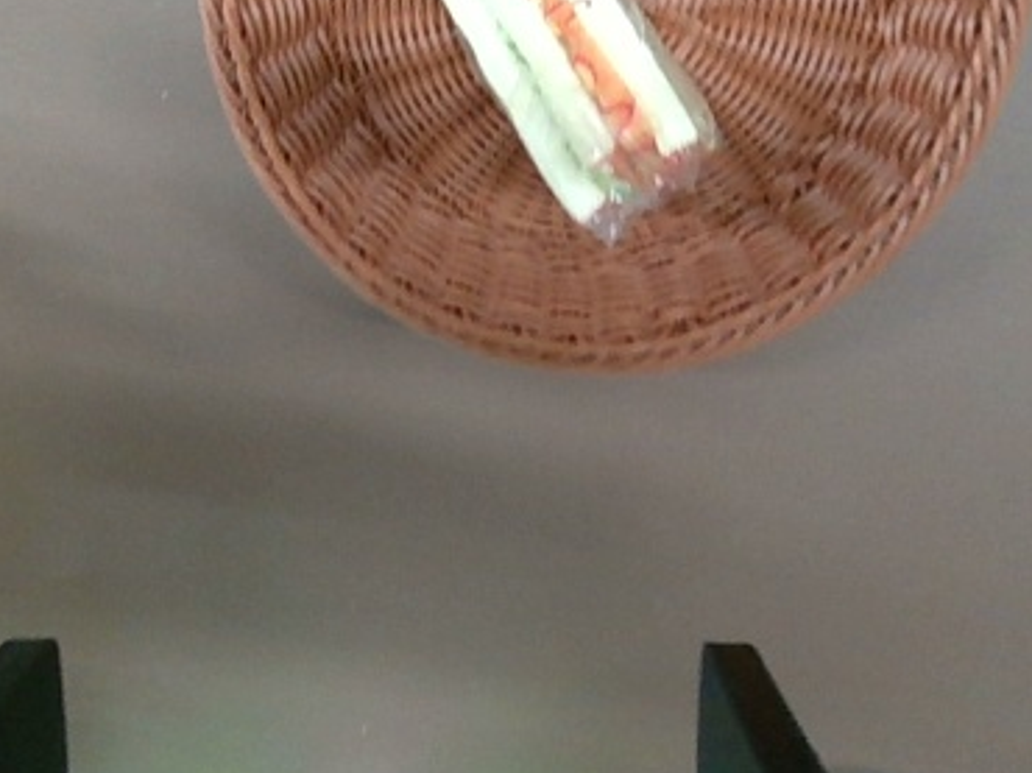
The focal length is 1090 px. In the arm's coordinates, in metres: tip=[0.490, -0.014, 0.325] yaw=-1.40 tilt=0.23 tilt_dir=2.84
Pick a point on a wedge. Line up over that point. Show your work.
Wedge: pixel (562, 32)
Where the gripper would land: (512, 169)
Offset right in the image ≈ 0.021 m
Offset up in the image ≈ 0.065 m
Image right, in the arm's axes = (cos(yaw), sin(yaw)) = (cos(-1.40), sin(-1.40)) = (0.170, -0.985)
Image up, in the arm's axes = (-sin(yaw), cos(yaw)) = (0.985, 0.170)
Move = offset right * image right + offset up * image up = 0.021 * (0.170, -0.985) + 0.065 * (0.985, 0.170) = (0.068, -0.010) m
Goal = tip + move = (0.490, -0.014) + (0.068, -0.010) = (0.558, -0.024) m
Distance to move = sqrt(0.068^2 + (-0.010)^2) = 0.069 m
Lined up to begin with (within 0.02 m)? 0.069 >= 0.02, so no
